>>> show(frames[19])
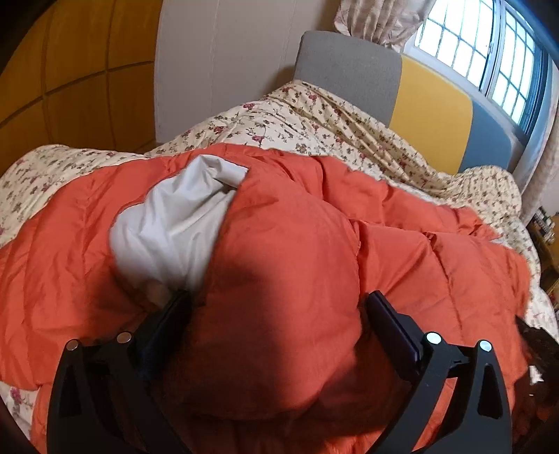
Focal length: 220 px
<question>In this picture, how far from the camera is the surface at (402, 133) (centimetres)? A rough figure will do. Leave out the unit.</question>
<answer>64</answer>
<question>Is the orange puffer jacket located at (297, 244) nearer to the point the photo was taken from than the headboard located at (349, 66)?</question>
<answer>yes</answer>
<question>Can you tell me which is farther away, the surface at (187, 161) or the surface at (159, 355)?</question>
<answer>surface at (187, 161)</answer>
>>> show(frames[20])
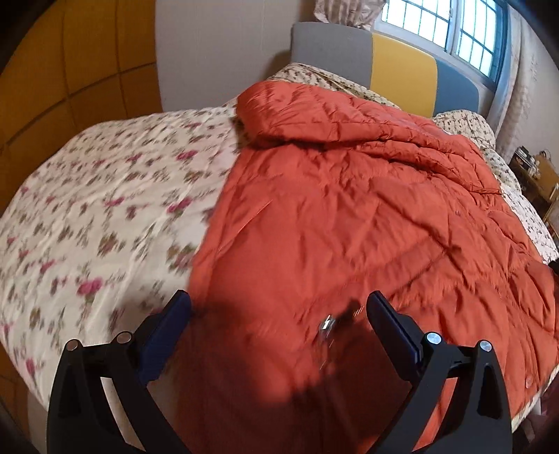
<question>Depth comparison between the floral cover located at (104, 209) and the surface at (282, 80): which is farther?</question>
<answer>surface at (282, 80)</answer>
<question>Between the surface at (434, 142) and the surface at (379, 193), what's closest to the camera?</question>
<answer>surface at (379, 193)</answer>
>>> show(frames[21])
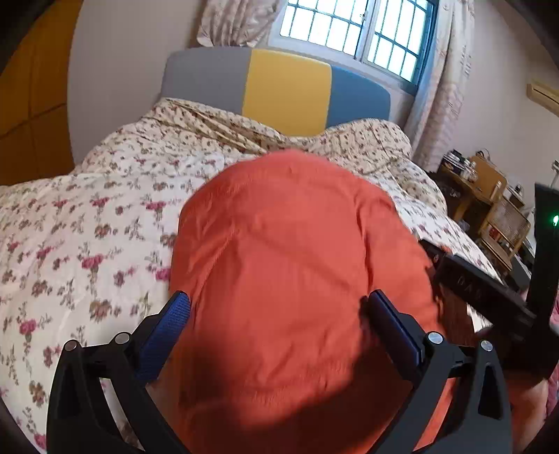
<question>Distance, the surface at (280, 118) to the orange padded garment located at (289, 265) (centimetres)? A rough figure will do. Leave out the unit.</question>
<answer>88</answer>
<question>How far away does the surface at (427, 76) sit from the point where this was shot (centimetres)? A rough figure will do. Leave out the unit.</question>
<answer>83</answer>
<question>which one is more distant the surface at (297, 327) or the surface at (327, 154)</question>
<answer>surface at (327, 154)</answer>
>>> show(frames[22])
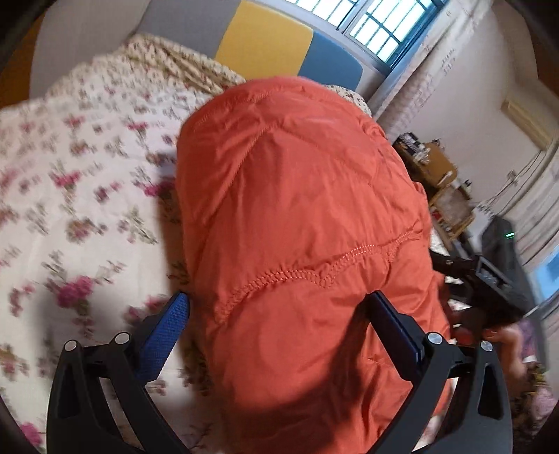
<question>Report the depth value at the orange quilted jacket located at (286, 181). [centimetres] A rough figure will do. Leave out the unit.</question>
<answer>10</answer>
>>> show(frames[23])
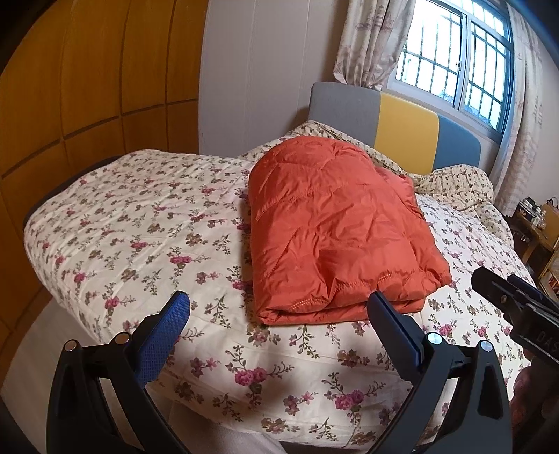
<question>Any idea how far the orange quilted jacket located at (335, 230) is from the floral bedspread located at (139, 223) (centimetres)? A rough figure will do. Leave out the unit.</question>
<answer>35</answer>
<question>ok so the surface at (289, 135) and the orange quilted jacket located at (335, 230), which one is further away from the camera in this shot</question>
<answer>surface at (289, 135)</answer>
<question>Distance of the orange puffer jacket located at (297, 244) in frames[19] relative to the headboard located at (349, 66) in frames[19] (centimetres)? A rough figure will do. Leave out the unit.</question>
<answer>80</answer>
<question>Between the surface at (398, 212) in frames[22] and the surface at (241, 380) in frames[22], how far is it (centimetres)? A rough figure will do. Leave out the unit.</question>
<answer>13</answer>
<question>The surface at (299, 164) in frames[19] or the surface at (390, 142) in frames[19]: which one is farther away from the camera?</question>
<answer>surface at (390, 142) in frames[19]</answer>
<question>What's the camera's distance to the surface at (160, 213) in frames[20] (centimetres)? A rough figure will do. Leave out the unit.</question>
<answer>18</answer>
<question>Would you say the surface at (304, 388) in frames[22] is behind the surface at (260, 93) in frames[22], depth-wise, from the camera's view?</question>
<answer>no</answer>
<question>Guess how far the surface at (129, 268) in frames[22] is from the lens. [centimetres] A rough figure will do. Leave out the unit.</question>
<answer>12</answer>
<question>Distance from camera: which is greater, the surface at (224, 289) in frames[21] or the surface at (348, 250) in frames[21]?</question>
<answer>surface at (348, 250) in frames[21]</answer>
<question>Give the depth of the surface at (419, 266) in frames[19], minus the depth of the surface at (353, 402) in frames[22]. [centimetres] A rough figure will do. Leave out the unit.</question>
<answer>4</answer>
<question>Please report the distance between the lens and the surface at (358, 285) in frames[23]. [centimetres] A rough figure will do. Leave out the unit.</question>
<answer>19</answer>
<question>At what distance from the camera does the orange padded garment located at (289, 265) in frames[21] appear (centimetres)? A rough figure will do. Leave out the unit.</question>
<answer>11</answer>
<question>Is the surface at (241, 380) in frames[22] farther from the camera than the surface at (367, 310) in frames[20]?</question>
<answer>no</answer>
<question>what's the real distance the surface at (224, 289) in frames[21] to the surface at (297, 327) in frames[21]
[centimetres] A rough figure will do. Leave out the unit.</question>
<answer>4</answer>
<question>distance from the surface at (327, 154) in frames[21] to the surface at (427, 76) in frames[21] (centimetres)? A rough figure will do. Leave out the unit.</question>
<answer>94</answer>
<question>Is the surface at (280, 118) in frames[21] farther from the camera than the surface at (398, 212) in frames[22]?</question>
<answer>yes</answer>
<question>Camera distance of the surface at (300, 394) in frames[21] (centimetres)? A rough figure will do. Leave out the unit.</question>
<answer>7</answer>
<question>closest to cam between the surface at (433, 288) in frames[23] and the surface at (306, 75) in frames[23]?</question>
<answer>surface at (433, 288) in frames[23]</answer>
